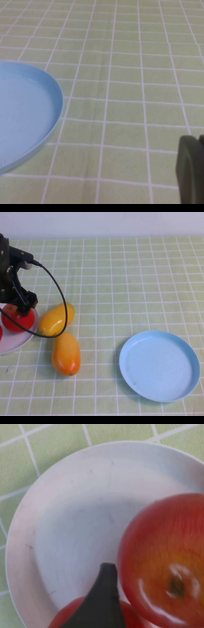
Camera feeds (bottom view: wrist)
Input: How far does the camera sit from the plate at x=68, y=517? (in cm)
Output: 20.9 centimeters
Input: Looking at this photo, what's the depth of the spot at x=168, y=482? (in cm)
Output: 18.9 centimeters
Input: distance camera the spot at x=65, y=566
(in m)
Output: 0.216 meters
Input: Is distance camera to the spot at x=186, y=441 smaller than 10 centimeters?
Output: No
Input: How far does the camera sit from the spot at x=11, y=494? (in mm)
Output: 219 millimeters
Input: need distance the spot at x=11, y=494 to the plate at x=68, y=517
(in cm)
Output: 5.5 centimeters
